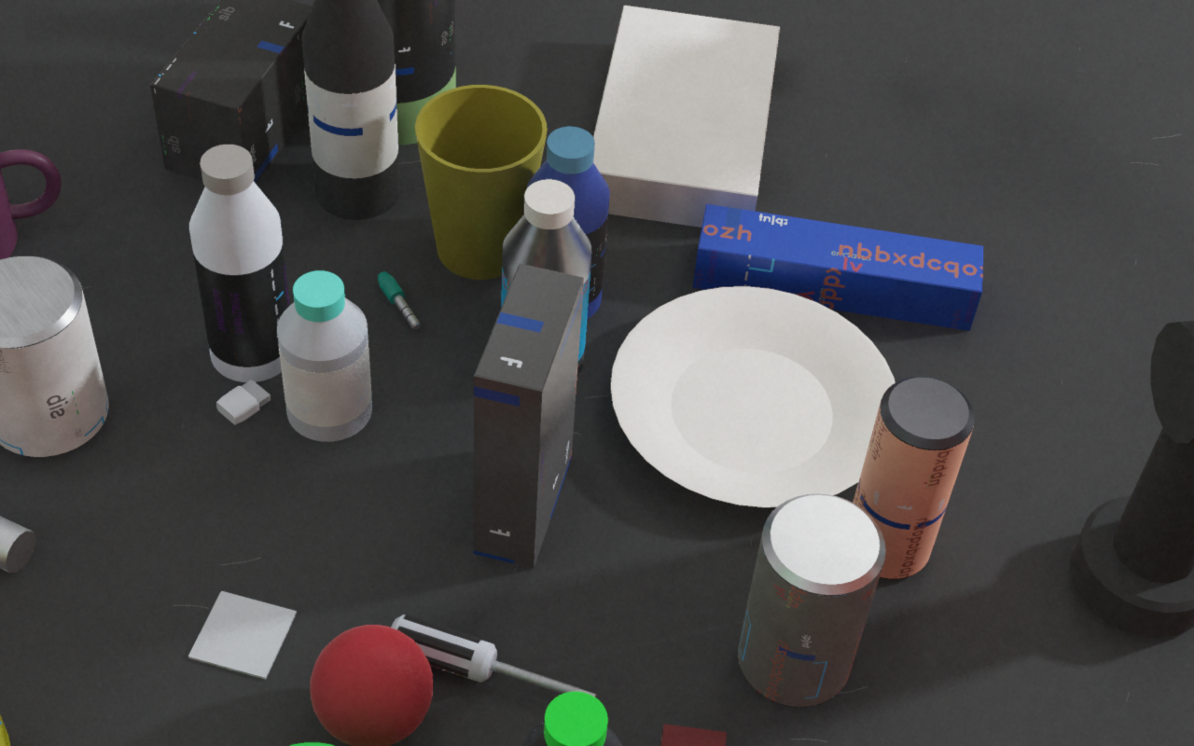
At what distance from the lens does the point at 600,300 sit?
120.8 cm

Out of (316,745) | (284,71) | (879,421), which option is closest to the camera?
(316,745)

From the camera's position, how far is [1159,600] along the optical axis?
1032 mm

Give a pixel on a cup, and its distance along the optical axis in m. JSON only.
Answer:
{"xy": [478, 195], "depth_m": 1.147}

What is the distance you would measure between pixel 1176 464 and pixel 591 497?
348 mm

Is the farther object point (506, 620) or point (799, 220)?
point (799, 220)

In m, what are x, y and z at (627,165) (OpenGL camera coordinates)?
(0.021, 0.146, -1.248)

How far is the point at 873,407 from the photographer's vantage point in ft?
3.752

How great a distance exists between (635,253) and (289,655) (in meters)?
0.393

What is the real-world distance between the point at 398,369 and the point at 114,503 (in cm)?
20.1

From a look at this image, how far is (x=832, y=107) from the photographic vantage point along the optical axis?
136.1 cm

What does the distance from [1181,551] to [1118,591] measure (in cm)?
4.4

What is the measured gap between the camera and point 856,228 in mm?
1217

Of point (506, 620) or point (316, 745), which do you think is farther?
point (506, 620)

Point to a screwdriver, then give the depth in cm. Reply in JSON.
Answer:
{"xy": [467, 655], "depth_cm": 99.6}

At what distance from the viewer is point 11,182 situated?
1.259 meters

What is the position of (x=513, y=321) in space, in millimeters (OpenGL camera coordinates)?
(-46, 28, -972)

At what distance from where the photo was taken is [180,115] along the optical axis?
122.7 cm

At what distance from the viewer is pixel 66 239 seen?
1.225 metres
